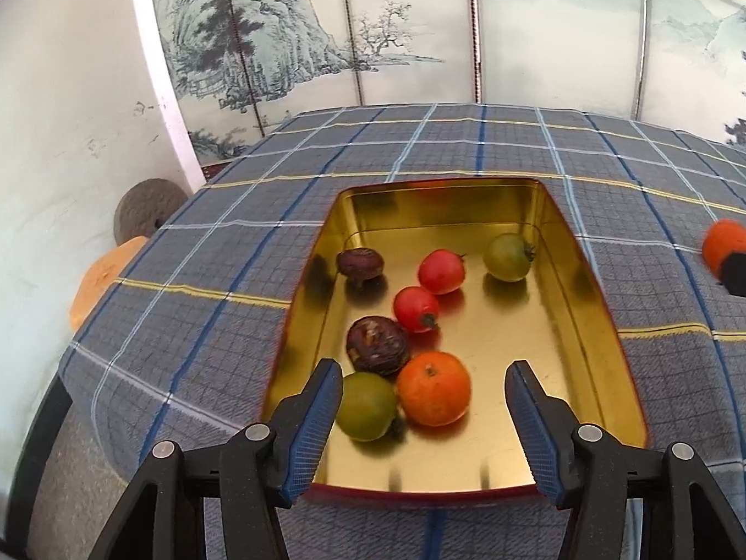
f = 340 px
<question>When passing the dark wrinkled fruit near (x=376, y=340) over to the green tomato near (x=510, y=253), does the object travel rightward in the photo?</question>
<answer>Yes</answer>
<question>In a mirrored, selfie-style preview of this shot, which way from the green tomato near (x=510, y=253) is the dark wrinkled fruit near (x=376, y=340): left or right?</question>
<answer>Right</answer>
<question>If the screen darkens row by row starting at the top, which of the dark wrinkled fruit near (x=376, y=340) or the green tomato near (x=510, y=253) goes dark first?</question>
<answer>The green tomato</answer>
